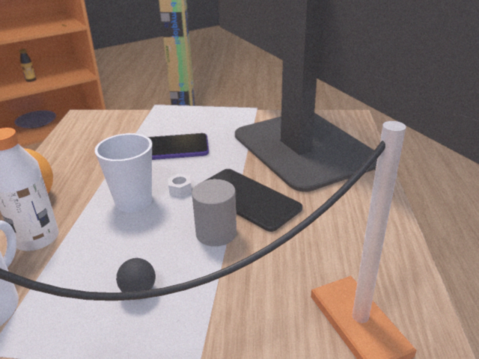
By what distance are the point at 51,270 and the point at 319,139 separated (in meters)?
0.458

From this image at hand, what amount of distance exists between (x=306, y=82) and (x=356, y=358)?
0.389 m

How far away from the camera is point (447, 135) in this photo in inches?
19.38

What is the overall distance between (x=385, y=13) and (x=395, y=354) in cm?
36.4

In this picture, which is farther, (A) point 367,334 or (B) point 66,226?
(B) point 66,226

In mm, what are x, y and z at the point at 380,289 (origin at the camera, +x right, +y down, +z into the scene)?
(155, 120, 505)

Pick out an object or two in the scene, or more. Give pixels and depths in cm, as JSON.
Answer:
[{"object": "phone", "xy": [260, 201], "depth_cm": 63.2}, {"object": "cylinder", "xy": [215, 212], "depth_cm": 54.0}]

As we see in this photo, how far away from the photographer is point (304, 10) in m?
0.612

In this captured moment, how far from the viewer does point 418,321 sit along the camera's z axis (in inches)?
18.38

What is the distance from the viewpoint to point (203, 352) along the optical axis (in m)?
0.443

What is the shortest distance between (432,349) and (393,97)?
0.925ft

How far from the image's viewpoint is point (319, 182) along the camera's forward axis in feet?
2.183

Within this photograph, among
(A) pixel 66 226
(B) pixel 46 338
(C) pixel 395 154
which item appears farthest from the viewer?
(A) pixel 66 226

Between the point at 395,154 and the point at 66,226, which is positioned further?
the point at 66,226

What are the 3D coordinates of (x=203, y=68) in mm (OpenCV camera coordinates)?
(-221, -690, 2864)

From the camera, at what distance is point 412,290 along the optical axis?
50.2cm

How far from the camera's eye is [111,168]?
58.4 cm

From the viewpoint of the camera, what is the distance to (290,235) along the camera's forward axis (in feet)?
1.158
